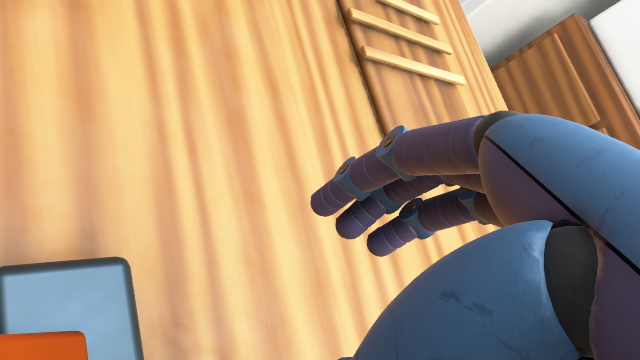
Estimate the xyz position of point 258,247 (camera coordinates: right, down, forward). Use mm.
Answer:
(-47, 52, 373)

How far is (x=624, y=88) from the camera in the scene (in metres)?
1.40

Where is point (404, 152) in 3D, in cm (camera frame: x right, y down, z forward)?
(3.0, -1.0, 17.1)

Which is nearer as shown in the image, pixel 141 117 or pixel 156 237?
pixel 156 237

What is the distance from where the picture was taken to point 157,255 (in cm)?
31.8

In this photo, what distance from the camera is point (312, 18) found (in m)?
0.56

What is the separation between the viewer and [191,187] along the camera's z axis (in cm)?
35.7

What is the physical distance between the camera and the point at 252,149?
1.353ft

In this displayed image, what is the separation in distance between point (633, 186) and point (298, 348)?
1.019ft

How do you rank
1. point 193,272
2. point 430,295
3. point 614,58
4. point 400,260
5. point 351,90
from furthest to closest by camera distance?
point 614,58 → point 351,90 → point 400,260 → point 193,272 → point 430,295

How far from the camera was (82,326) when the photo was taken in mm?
235

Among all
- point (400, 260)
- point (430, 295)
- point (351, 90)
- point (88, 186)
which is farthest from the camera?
point (351, 90)

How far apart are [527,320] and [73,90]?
0.33 m

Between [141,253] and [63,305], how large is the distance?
3.12 inches

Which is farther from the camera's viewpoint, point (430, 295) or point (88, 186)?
point (88, 186)

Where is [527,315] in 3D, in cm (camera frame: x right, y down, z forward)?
(3.4, 2.2, 7.8)

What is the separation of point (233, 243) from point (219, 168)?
62 mm

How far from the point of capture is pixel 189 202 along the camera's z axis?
35.0cm

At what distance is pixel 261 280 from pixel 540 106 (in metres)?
1.39

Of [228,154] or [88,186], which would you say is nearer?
[88,186]

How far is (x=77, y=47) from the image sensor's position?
345 millimetres

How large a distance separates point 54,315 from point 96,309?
0.062 ft

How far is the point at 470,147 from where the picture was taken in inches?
5.43
